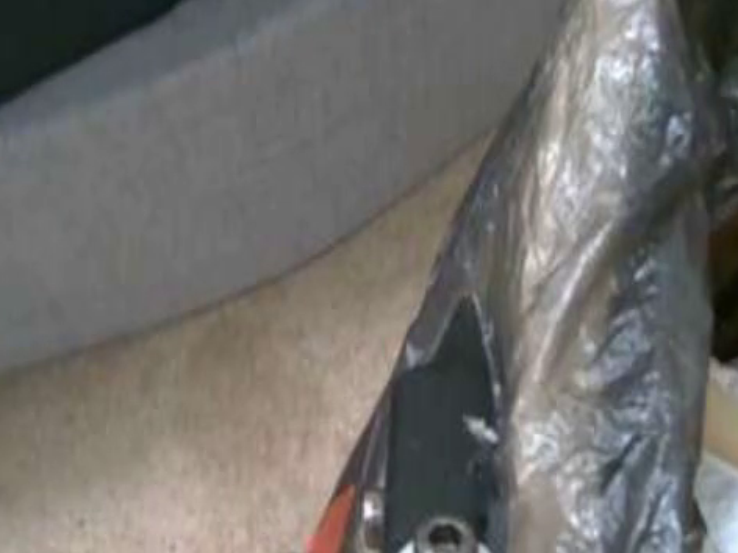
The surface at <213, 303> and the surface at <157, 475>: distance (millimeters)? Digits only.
115
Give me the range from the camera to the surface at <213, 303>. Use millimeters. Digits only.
631
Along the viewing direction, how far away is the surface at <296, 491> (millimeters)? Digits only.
561
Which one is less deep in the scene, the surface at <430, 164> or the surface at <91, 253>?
surface at <91, 253>
